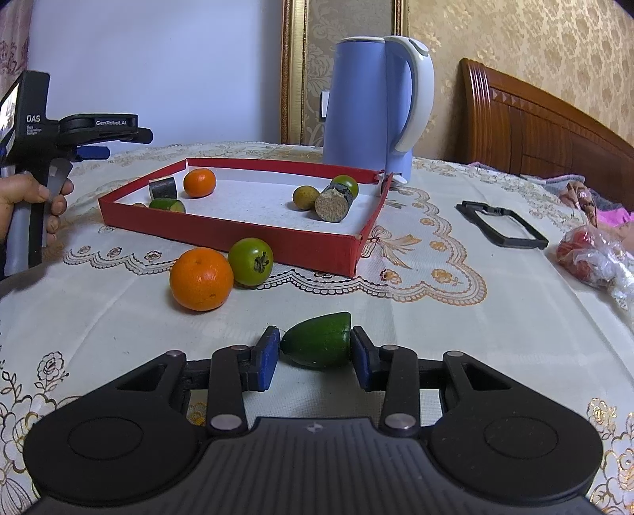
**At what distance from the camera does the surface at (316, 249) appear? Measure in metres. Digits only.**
0.220

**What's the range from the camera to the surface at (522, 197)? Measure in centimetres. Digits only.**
46.1

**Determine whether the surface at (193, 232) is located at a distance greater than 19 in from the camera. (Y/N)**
N.

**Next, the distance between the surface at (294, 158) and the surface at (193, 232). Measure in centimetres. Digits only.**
36.0

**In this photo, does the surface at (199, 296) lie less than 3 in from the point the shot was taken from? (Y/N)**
N.

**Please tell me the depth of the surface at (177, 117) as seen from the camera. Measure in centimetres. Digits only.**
93.1

